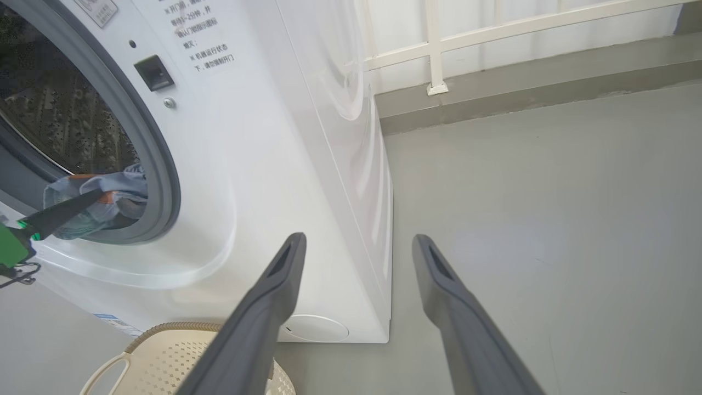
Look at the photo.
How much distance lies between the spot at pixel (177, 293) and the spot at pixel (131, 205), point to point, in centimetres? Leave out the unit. 14.3
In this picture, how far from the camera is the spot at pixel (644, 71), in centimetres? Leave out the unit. 63.9
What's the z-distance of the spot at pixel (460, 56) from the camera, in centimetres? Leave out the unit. 80.8
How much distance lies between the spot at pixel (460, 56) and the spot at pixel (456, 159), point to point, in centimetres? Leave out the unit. 36.5
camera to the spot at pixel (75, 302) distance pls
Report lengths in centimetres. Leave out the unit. 45.3
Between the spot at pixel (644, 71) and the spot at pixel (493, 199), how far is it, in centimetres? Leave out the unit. 55.4
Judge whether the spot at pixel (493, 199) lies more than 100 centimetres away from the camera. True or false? False
